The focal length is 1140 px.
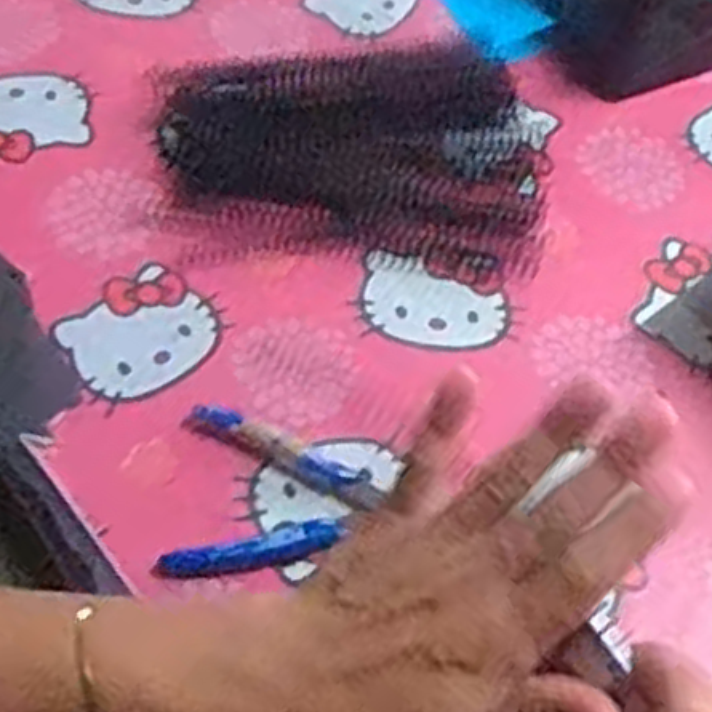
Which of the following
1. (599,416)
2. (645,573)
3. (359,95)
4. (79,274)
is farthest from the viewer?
(359,95)

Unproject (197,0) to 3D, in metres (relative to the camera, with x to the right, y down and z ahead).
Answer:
(-0.108, -0.242, 0.768)

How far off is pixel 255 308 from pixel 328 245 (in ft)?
0.199

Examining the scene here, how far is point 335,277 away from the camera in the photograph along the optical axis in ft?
2.103

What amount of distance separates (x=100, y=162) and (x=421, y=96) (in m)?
0.204

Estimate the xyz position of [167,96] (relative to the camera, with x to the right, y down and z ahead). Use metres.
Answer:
(-0.117, -0.160, 0.699)

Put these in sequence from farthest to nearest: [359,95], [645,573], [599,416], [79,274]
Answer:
1. [359,95]
2. [79,274]
3. [645,573]
4. [599,416]

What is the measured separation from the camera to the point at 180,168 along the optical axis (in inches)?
26.46

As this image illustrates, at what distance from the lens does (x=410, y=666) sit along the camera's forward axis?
39.1cm

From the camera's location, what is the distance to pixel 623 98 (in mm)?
733

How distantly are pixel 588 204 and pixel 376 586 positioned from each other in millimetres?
355

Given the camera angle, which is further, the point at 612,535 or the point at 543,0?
the point at 543,0

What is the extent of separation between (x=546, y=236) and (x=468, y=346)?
91 mm

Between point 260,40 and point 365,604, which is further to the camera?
point 260,40

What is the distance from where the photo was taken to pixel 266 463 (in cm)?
57.7

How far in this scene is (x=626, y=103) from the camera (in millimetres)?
731

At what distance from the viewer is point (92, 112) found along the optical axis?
699mm

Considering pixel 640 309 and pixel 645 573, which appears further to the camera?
pixel 640 309

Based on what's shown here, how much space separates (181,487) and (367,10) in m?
0.375

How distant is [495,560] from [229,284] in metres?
0.294

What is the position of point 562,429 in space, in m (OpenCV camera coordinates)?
(0.069, 0.025, 0.383)

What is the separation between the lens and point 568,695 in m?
0.373

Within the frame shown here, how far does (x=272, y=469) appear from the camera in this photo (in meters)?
0.576
